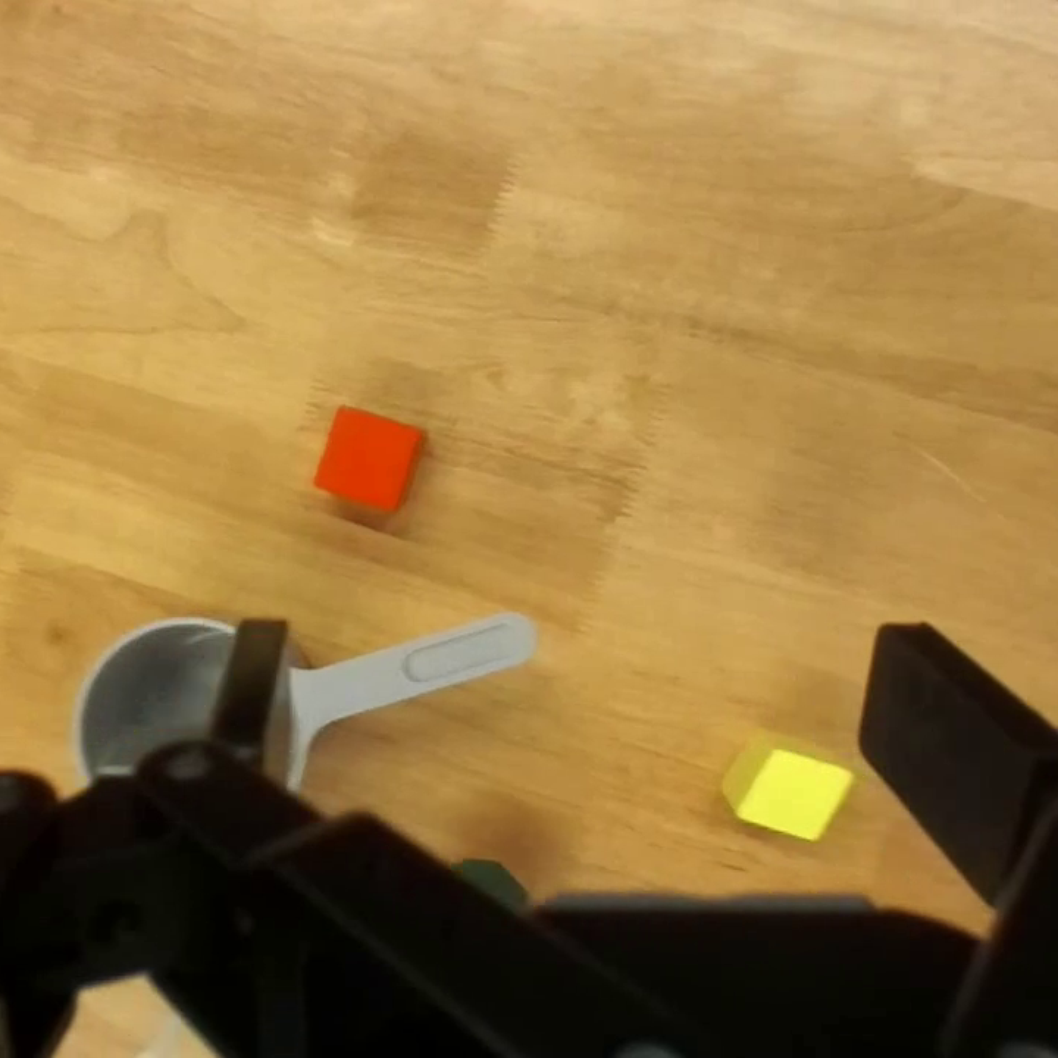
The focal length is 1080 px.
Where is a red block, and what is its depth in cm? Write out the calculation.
Location: (369, 459)
Endpoints: (327, 446), (411, 474)
Apparent span = √((411 - 327)² + (474 - 446)²) = 89 px
Real span ≈ 3.3 cm
Distance from the camera = focal length × real span / apparent span = 1080 × 3.3 / 89 = 40.0 cm
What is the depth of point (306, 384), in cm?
43.3
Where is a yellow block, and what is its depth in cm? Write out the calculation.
Location: (794, 795)
Endpoints: (770, 828), (799, 751)
Apparent span = √((799 - 770)² + (828 - 751)²) = 82 px
Real span ≈ 3.0 cm
Distance from the camera = focal length × real span / apparent span = 1080 × 3.0 / 82 = 39.5 cm
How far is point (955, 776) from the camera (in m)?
0.136
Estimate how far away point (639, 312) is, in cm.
41.2
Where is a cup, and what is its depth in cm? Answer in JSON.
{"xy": [149, 704], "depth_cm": 44.1}
